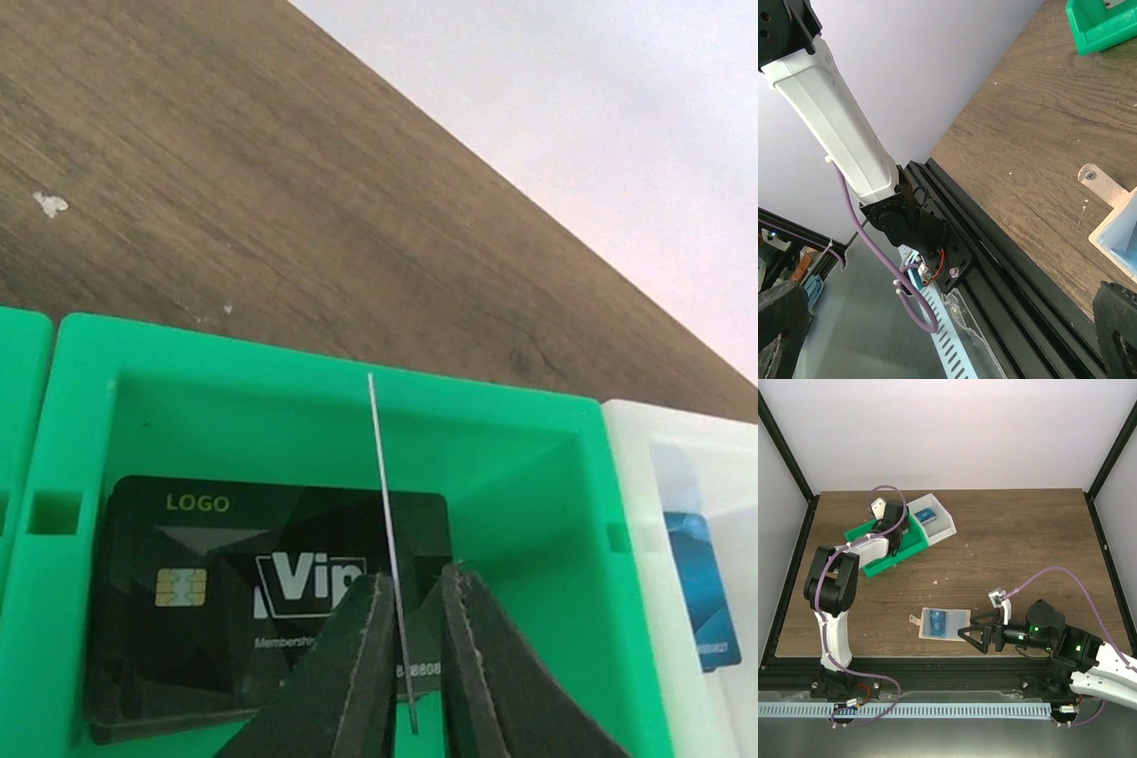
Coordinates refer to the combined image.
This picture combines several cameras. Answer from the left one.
closest to cam between pixel (664, 190) and the dark VIP card at (219, 600)?
dark VIP card at (219, 600)

In this picture, how far from the camera is pixel (221, 498)? (in cm) Just the number.
16.3

Find how much deeper pixel (443, 61) is than pixel (736, 732) in this image. (in cm) Just the number.
7.3

Tell me the distance from the viewpoint to pixel (267, 610). (in cm) Just the number.
15.5

Depth-wise, which is further back, the green bin at (77, 411) or pixel (486, 391)?
pixel (486, 391)

Now find how far the green bin at (77, 411) is from pixel (671, 84). (in cm) Just the number.
25.4

what depth is pixel (671, 84) at
(in cm) Just the number.
24.6

